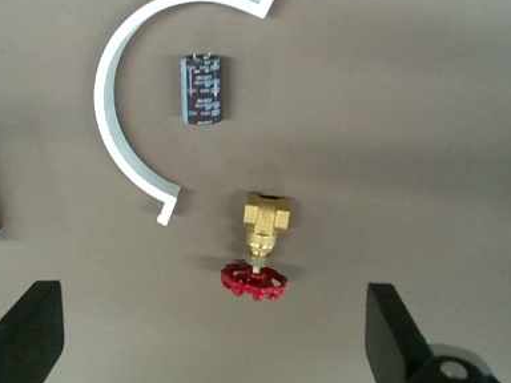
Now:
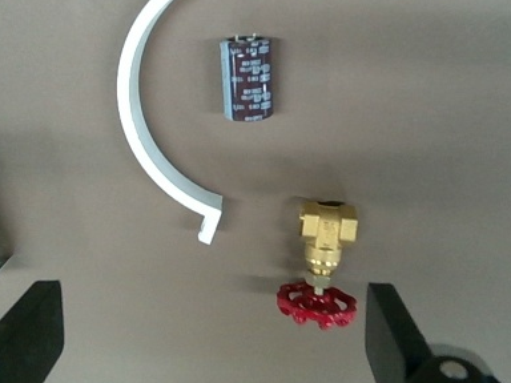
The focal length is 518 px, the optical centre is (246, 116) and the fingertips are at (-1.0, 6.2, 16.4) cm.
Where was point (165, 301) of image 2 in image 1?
[128, 273]
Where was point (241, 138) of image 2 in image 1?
[196, 139]
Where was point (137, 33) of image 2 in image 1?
[113, 48]
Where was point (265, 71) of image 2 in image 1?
[216, 84]
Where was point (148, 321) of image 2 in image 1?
[113, 289]
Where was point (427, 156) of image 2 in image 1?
[353, 161]
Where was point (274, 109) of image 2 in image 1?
[223, 116]
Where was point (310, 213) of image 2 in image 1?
[251, 204]
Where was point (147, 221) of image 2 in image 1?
[115, 204]
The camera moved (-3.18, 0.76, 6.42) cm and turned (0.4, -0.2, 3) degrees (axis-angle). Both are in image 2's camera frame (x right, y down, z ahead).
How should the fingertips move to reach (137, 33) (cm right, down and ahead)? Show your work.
Match in image 1: (113, 48)
Lens distortion: small
Without the rotation = (113, 48) rotated by (-0.4, 0.2, -3) degrees = (112, 59)
Shift in y = 59 - 33 = 26 px
Pixels from centre = 59 - 116 = -57 px
Depth = (focal length × move down - pixels from centre × move ahead) / shift = (518 × 0.76 - (-57) × 6.42) / 26 = (393.68 - (-365.94)) / 26 = 759.62 / 26 = 29.2 cm
Right of the camera = (x - centre x) × depth / focal length = (137 - 246) × 29.2 / 518 = -6.1 cm
Down from the camera = (y - centre y) × depth / focal length = (33 - 116) × 29.2 / 518 = -4.7 cm
From the fingertips = (right, down, depth) - fingertips = (-6.1, -4.7, 29.2) - (-1.0, 6.2, 16.4) = (-5.1, -10.9, 12.8) cm
Would closing now pinch that exact spot? no
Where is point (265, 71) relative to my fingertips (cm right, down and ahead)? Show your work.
Match in image 1: (216, 84)
Lens distortion: small
Without the rotation = (216, 84) rotated by (-0.4, 0.2, -3) degrees = (216, 89)
Shift in x = 216 - 265 = -49 px
Pixels from centre = 216 - 246 = -30 px
Depth = (focal length × move right - pixels from centre × move ahead) / shift = (518 × (-3.18) - (-30) × 6.42) / (-49) = (-1647.24 - (-192.6)) / (-49) = -1454.64 / (-49) = 29.7 cm
Right of the camera = (x - centre x) × depth / focal length = (265 - 246) × 29.7 / 518 = 1.1 cm
Down from the camera = (y - centre y) × depth / focal length = (71 - 116) × 29.7 / 518 = -2.6 cm
From the fingertips = (right, down, depth) - fingertips = (1.1, -2.6, 29.7) - (-1.0, 6.2, 16.4) = (2.1, -8.8, 13.3) cm
Would closing now pinch that exact spot? no
